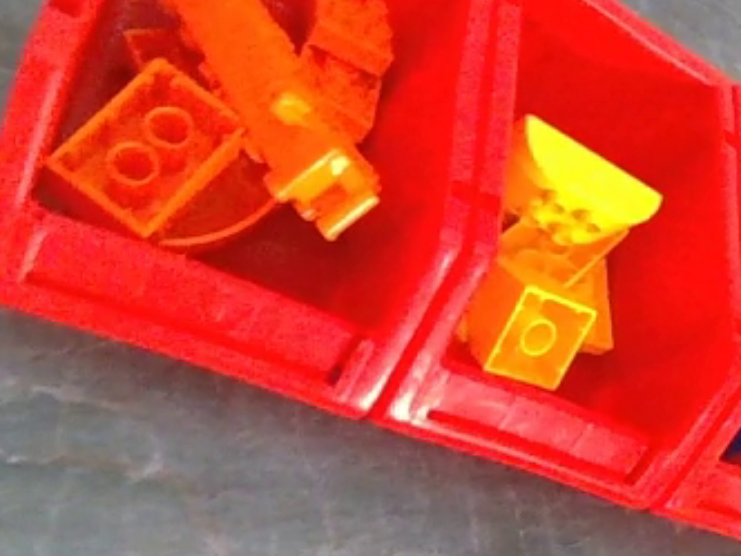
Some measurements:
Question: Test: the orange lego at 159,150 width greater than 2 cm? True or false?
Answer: true

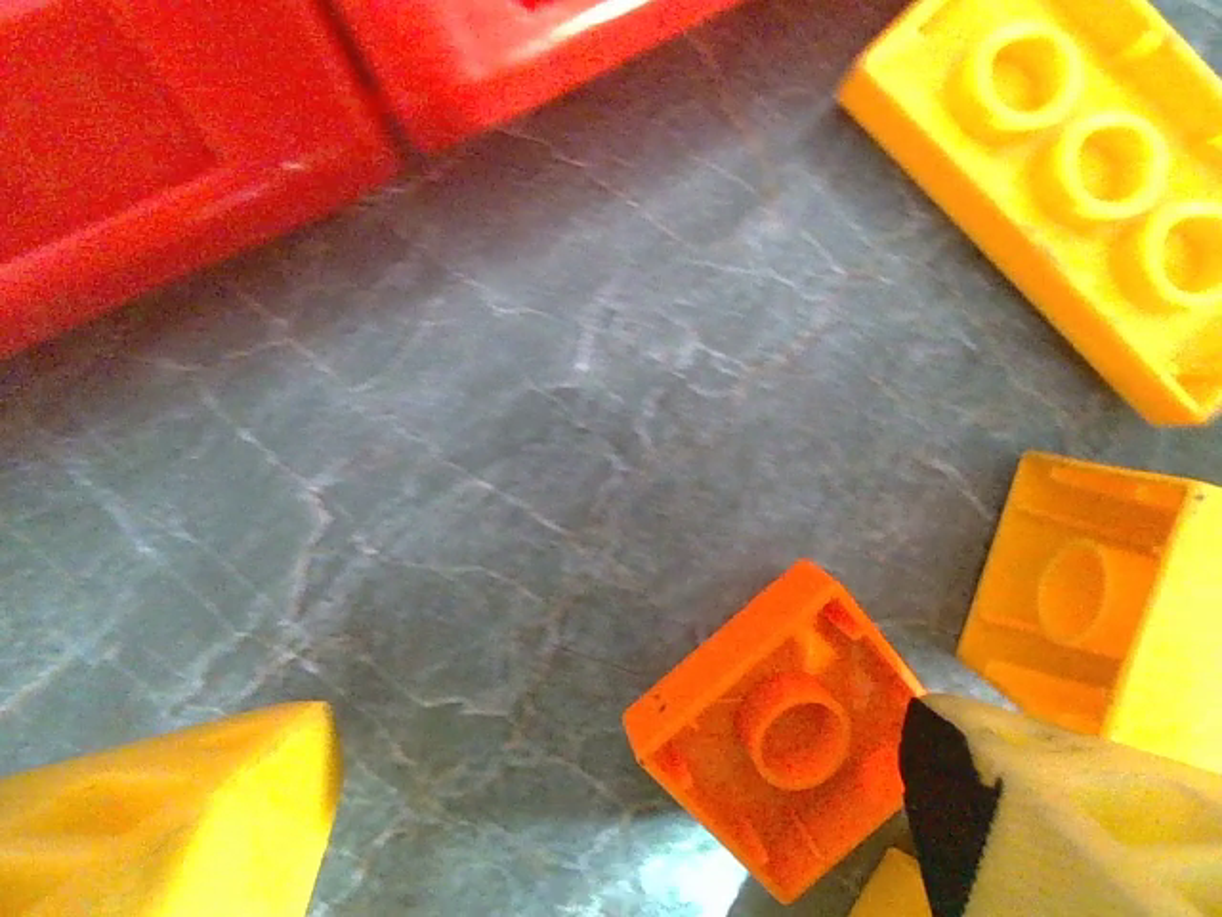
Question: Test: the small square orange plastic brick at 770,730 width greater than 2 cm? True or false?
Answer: true

